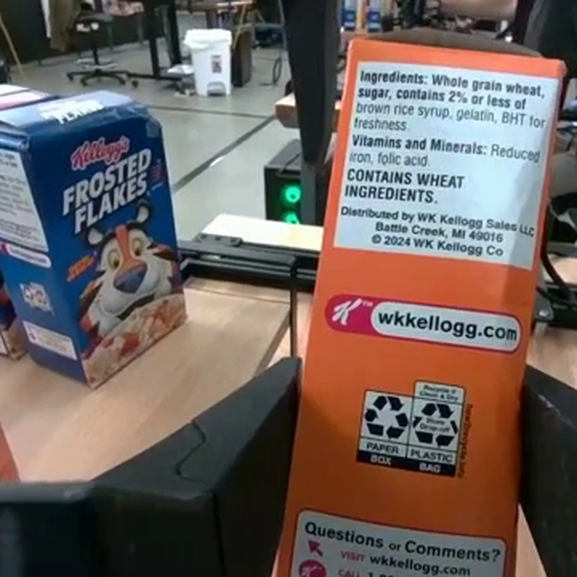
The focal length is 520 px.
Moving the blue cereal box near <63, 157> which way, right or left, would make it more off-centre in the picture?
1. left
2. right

1. left

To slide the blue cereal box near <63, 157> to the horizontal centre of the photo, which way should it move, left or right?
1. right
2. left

1. right

